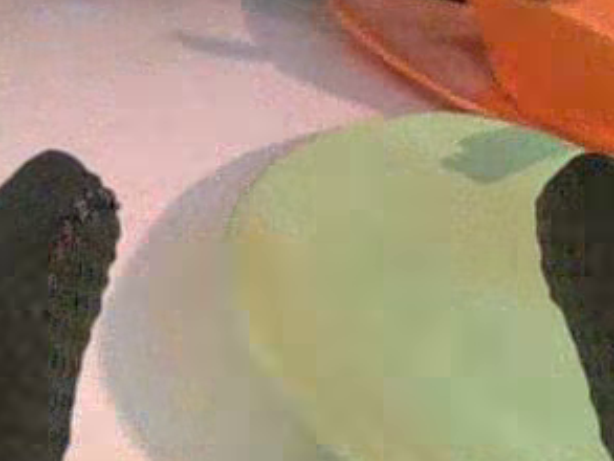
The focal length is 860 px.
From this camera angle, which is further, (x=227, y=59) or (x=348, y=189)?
(x=227, y=59)

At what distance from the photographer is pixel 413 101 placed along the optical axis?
38.2cm

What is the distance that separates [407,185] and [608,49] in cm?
11.3

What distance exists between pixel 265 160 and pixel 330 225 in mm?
56

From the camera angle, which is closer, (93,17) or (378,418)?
(378,418)

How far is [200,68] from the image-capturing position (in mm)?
346

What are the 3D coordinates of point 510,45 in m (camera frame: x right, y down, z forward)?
(0.088, -0.081, 0.368)

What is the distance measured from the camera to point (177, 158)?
0.274 meters

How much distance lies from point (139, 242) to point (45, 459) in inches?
6.01

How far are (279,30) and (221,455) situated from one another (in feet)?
0.887

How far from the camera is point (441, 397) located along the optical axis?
0.652 feet

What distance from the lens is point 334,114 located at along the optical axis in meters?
0.346

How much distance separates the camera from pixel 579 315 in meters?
0.097

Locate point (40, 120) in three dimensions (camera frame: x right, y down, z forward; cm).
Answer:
(-8.6, -3.6, 26.8)

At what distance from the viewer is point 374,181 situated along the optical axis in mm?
279

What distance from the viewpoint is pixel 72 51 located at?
1.063 ft

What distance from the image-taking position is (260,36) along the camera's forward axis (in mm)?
397

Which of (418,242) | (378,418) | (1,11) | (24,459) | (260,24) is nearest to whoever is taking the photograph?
(24,459)

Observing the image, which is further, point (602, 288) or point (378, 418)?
point (378, 418)

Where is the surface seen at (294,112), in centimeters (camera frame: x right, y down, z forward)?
(-0.5, -4.7, 33.4)

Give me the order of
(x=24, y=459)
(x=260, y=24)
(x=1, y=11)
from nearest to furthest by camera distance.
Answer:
(x=24, y=459)
(x=1, y=11)
(x=260, y=24)

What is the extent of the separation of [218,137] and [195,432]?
0.136 metres

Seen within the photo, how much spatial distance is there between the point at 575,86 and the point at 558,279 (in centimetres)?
27.5
